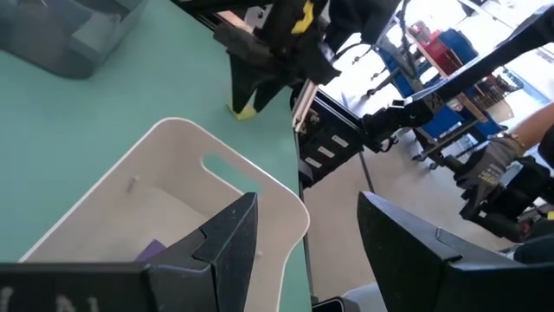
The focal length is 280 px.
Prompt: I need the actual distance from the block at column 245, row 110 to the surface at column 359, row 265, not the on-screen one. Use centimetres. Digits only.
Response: 157.3

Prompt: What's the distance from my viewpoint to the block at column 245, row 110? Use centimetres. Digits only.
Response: 39.7

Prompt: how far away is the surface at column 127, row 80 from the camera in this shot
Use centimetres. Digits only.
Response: 29.8

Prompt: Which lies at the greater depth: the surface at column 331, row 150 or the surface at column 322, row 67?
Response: surface at column 331, row 150

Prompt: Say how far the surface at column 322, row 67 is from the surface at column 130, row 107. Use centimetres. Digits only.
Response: 21.0

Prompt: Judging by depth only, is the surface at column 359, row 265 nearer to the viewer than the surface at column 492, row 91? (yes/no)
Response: Yes

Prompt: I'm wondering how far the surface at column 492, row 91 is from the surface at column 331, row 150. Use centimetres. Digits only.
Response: 350.4

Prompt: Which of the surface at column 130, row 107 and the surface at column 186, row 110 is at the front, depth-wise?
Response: surface at column 130, row 107

